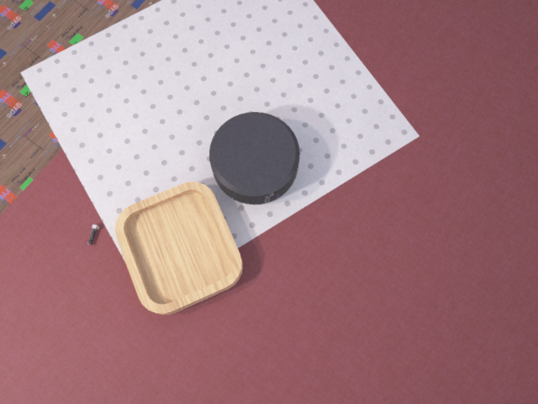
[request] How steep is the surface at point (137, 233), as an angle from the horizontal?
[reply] about 0 deg
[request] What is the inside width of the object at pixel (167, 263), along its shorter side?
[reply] about 8.2cm
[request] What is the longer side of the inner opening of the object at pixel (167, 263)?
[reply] about 9.1cm
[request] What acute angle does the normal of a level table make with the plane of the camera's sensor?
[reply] about 73 deg
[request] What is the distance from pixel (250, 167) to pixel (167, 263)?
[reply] about 11.8cm
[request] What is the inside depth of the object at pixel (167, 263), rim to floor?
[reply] about 1.0cm
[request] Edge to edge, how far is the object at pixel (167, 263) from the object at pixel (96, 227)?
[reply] about 2.0cm
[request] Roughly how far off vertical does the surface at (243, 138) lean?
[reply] about 90 deg
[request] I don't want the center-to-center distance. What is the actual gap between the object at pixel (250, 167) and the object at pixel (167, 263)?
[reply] about 1.0cm
